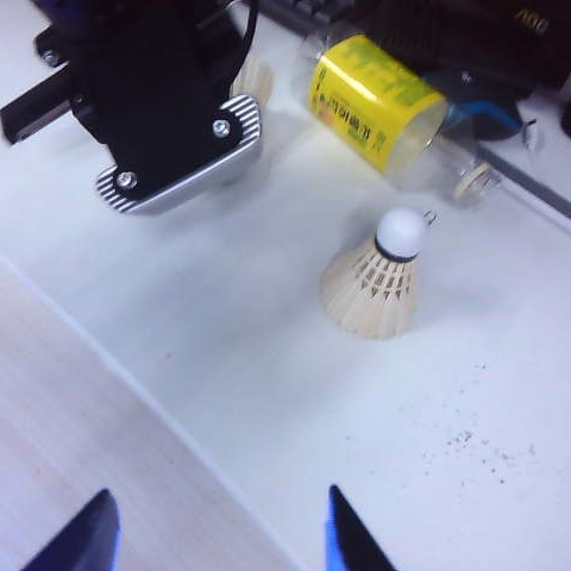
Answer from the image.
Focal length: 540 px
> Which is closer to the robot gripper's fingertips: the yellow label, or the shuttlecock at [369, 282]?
shuttlecock
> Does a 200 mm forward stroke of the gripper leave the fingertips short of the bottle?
yes
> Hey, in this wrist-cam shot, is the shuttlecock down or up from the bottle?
down
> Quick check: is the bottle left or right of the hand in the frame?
right
